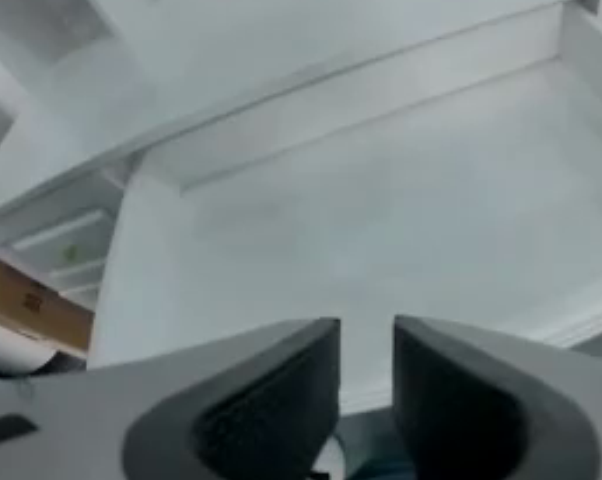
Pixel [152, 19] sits 588 millimeters from the camera.
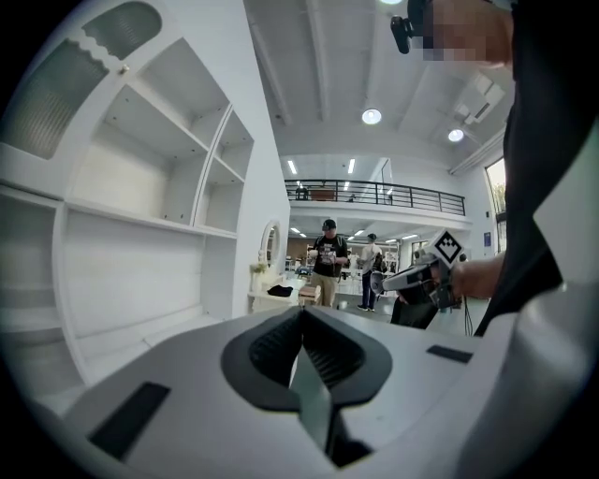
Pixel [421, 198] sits 4049 millimeters from the camera.
